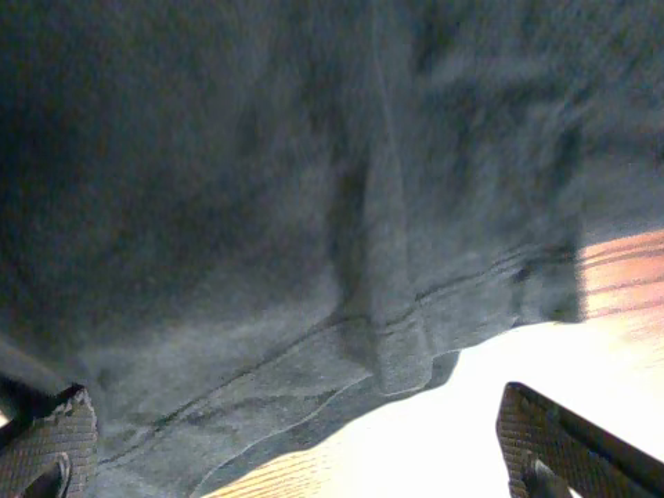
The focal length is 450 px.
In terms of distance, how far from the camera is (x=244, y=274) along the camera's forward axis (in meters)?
0.124

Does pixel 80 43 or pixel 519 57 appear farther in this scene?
pixel 519 57

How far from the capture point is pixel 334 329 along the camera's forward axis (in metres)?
0.139

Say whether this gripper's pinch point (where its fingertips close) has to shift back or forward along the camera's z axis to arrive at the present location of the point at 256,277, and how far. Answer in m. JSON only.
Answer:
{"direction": "forward", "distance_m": 0.031}

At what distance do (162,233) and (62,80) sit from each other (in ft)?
0.137

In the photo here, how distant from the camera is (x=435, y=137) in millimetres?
132

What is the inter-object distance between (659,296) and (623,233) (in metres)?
0.038

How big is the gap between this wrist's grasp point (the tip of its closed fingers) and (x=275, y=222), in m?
0.051

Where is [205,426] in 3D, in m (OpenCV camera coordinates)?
(-0.038, 0.054, 0.133)

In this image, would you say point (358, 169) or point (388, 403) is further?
point (388, 403)

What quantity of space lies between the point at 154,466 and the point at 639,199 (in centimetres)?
18.6

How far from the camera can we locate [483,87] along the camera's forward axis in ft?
0.437

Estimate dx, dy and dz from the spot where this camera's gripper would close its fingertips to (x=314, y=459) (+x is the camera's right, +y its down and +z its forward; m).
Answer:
(0.002, 0.037, 0.055)

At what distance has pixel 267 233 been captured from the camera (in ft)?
0.405

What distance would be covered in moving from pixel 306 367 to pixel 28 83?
105 mm

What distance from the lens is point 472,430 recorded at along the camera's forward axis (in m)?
0.171

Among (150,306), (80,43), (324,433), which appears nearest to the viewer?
(80,43)

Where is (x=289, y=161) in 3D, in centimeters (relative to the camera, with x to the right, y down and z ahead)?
(-1.1, -2.3, 12.0)

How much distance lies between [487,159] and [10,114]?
12.8cm

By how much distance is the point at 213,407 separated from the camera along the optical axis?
132mm

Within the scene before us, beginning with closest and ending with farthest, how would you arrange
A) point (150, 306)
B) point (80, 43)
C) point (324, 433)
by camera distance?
point (80, 43) → point (150, 306) → point (324, 433)

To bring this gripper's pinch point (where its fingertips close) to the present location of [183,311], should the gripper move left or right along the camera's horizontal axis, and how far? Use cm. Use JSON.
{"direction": "left", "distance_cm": 3.3}

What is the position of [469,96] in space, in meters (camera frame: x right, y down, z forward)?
(0.039, -0.044, 0.132)

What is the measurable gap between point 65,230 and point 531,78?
0.137m

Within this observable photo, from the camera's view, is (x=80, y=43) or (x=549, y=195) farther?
(x=549, y=195)

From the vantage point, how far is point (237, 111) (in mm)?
112

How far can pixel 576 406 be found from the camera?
0.609 ft
